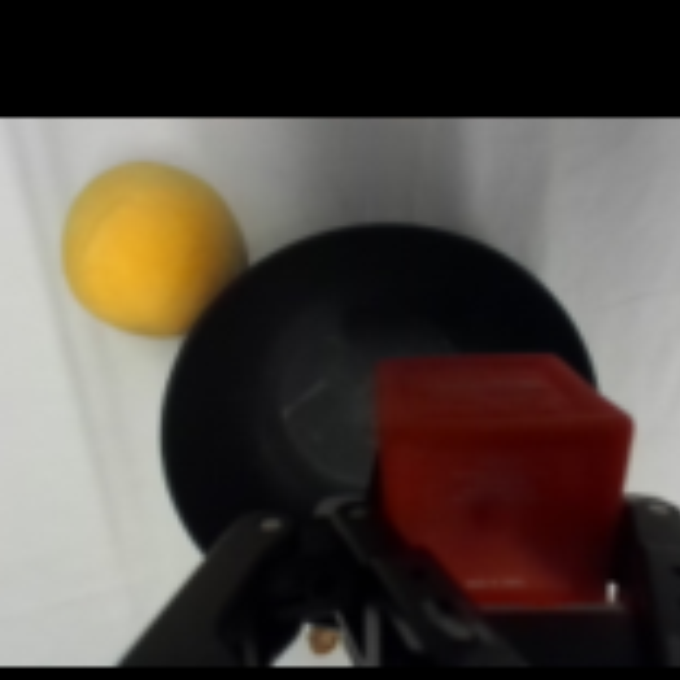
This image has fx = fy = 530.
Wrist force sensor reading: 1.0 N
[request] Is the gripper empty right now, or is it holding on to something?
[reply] It looks like it is holding a red cube between its fingers.
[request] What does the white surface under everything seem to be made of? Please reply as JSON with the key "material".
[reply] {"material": "fabric"}
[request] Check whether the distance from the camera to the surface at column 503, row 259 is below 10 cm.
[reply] No
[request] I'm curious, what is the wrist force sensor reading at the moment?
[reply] 1.0 N
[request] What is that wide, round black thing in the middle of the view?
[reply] It looks like a black bowl.
